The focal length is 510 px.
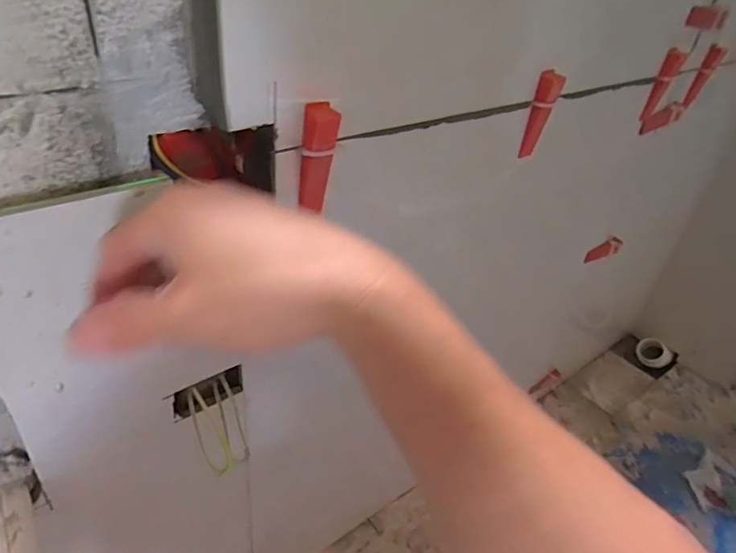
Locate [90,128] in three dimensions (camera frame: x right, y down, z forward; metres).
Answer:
(-0.149, -0.080, 0.270)

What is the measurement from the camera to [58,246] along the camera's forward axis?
0.874 ft

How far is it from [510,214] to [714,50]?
0.607 meters

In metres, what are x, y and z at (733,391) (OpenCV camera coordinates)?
(0.713, 0.224, 1.033)

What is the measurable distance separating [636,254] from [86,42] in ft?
3.367

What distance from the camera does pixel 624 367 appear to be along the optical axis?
3.493 ft

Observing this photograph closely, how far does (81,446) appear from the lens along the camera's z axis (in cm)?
35.1

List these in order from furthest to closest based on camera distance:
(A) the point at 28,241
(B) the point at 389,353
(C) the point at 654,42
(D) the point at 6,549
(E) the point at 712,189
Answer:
(E) the point at 712,189
(C) the point at 654,42
(D) the point at 6,549
(A) the point at 28,241
(B) the point at 389,353

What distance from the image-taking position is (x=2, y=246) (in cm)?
24.8

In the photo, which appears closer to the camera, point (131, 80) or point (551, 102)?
point (131, 80)

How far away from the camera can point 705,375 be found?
111.9 cm

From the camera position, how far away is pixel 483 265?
53.35 inches

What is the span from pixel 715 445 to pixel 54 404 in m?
1.043

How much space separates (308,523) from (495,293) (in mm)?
795

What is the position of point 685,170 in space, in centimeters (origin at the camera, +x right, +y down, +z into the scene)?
(62.1, -20.8, 103.5)

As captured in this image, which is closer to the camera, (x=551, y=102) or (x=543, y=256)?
(x=551, y=102)

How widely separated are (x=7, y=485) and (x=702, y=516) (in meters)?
0.943

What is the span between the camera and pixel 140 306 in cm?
21.8

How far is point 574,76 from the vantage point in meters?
0.914

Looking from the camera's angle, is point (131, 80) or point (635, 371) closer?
point (131, 80)

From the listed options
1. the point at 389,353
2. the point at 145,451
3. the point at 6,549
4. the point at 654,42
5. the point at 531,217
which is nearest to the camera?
the point at 389,353

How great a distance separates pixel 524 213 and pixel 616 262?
0.775ft

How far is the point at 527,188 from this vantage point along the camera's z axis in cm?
115.4
